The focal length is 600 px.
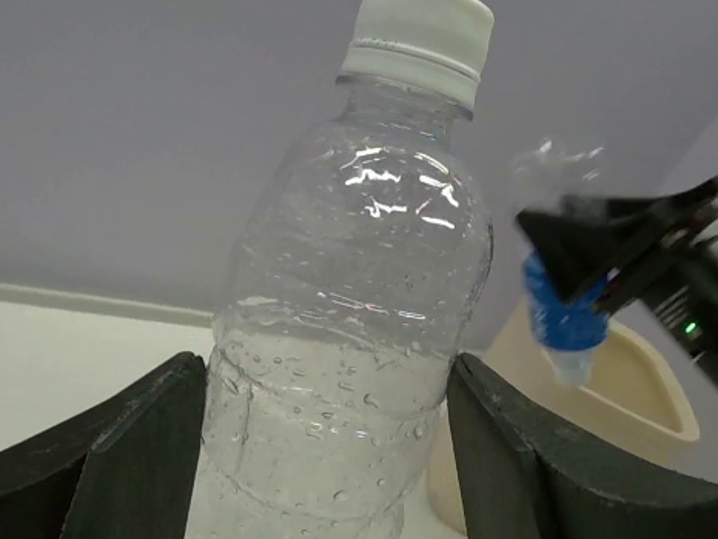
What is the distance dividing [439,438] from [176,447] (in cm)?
67.9

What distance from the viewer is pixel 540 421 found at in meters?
0.099

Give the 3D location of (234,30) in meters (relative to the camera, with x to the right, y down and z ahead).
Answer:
(-0.126, -0.242, 0.619)

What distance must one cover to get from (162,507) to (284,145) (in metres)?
0.639

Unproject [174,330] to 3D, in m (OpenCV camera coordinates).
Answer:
(-0.238, 0.079, 0.772)

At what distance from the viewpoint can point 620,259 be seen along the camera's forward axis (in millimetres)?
372

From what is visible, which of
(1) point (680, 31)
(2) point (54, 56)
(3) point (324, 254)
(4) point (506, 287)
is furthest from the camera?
(4) point (506, 287)

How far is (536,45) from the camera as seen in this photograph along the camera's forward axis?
28.98 inches

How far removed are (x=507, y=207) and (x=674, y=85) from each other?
0.274 metres

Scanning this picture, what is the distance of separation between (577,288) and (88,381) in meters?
0.517

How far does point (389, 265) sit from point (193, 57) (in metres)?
0.577

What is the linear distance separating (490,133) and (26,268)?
60.4 centimetres

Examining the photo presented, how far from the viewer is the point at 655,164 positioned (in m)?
0.928

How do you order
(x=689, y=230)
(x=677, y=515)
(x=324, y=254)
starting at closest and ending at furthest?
1. (x=677, y=515)
2. (x=324, y=254)
3. (x=689, y=230)

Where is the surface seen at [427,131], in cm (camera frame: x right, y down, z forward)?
(1.4, -2.8, 12.6)

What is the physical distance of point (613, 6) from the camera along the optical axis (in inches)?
28.92

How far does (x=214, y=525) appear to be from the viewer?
0.421 ft

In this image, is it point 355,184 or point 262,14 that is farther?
point 262,14

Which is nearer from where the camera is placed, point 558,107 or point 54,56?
point 54,56

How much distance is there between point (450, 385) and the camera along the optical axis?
143 mm

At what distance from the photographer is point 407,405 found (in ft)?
0.415

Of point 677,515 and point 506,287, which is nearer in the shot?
point 677,515

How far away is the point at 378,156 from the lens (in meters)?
0.123
